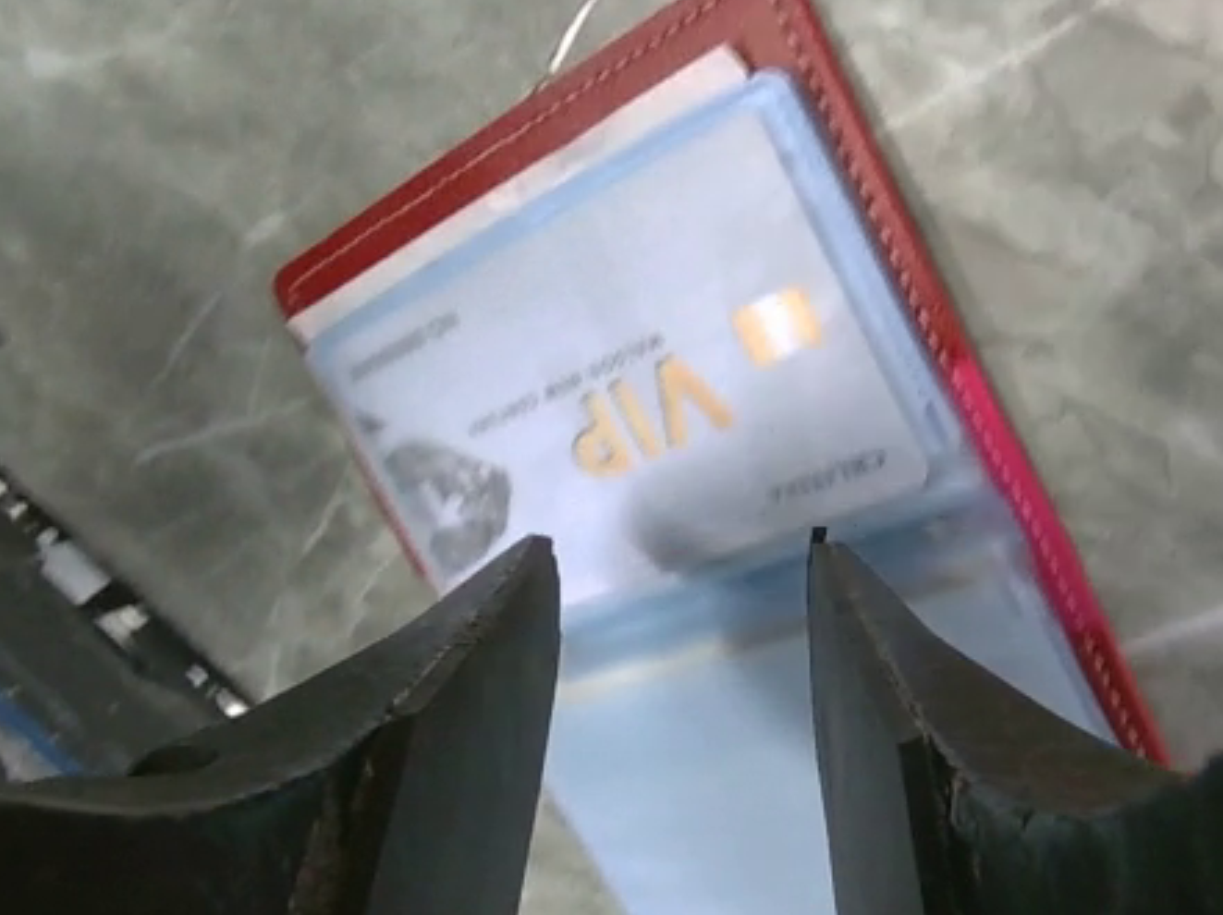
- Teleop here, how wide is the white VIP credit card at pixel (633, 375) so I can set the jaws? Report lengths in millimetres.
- I'd put it at 59 millimetres.
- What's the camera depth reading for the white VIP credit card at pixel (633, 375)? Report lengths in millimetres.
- Maybe 157 millimetres.
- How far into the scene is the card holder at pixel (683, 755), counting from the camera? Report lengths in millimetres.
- Depth: 180 millimetres.
